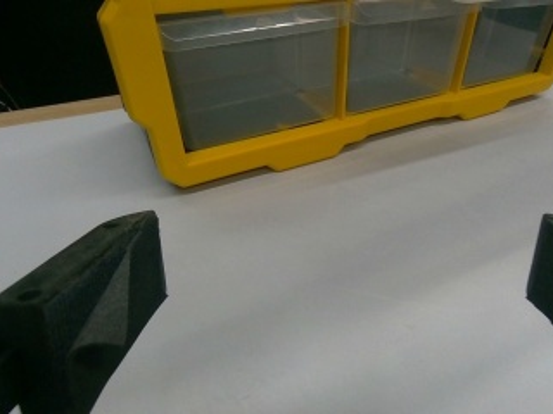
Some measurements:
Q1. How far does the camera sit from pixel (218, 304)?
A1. Approximately 183 mm.

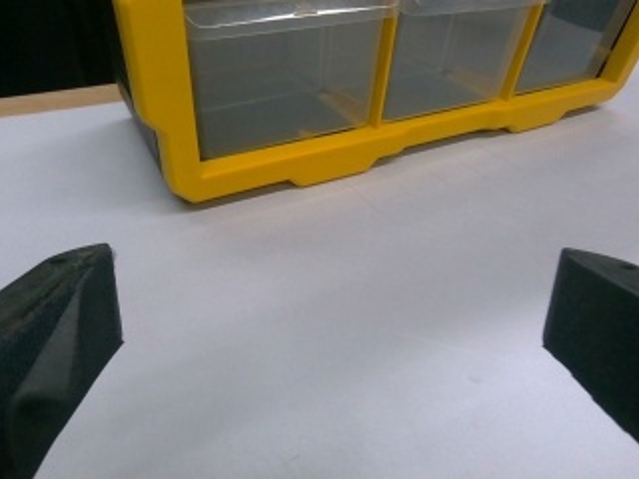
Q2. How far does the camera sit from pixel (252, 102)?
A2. Approximately 232 mm.

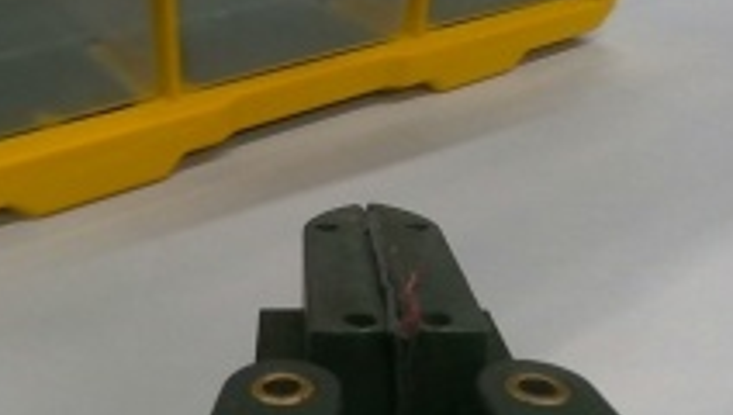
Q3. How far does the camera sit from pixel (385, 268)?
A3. Approximately 101 mm.

